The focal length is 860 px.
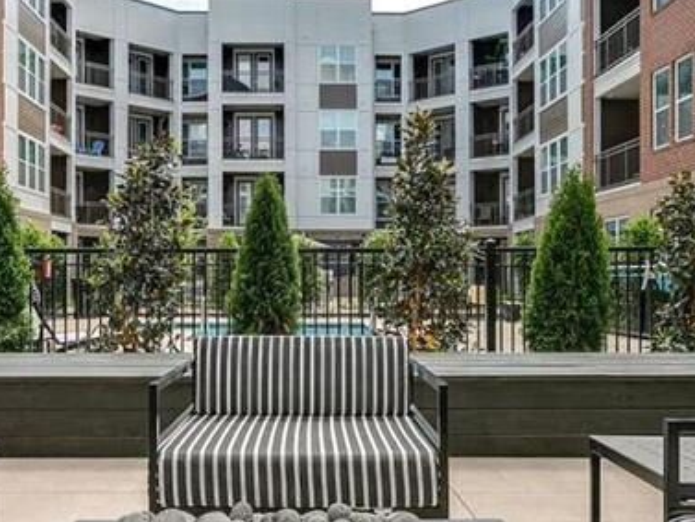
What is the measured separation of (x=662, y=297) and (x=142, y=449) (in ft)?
21.1

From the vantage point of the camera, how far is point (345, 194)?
34.7 m

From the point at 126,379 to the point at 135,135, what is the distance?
3067 centimetres

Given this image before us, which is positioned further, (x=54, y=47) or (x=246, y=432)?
(x=54, y=47)

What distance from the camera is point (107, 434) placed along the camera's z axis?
5.80 meters

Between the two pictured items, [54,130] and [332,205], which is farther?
[332,205]

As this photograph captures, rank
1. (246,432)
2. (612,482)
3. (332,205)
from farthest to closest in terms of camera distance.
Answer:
(332,205), (612,482), (246,432)

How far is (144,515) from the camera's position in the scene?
2677mm

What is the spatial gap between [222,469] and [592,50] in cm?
2088

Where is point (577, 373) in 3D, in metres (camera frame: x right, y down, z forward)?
(1.56, 0.77, 5.92)

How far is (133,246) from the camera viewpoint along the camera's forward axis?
25.8 ft

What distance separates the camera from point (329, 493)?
3.65 meters

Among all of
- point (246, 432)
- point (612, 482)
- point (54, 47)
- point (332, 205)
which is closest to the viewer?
point (246, 432)

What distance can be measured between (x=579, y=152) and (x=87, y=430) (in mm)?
19539

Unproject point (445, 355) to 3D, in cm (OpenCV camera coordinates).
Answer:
(79, 77, 702)

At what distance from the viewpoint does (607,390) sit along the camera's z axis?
5929 mm

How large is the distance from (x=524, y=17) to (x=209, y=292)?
2496cm

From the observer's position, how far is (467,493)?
5.07 m

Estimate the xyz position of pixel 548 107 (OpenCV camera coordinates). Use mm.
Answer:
(5874, -4480, 25794)

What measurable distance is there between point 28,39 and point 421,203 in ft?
61.7

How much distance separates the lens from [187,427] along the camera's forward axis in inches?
165

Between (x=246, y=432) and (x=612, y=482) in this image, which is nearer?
(x=246, y=432)

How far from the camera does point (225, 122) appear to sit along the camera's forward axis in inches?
1358
